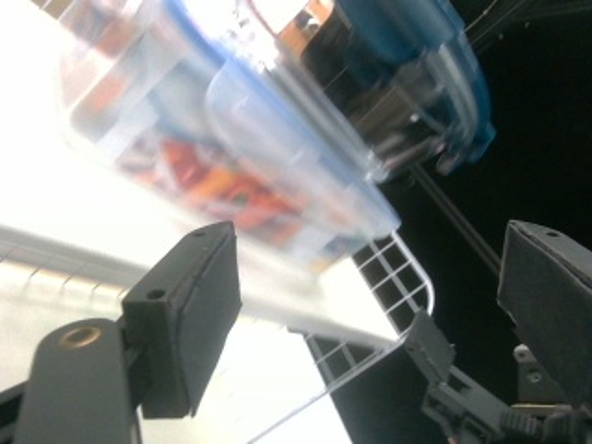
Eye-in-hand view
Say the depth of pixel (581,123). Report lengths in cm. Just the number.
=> 108.8
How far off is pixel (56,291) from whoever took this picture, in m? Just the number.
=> 0.344
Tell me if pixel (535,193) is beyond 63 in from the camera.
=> no
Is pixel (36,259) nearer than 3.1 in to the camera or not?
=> no
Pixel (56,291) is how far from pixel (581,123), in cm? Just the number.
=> 131.0
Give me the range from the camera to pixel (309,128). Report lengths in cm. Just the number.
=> 17.3
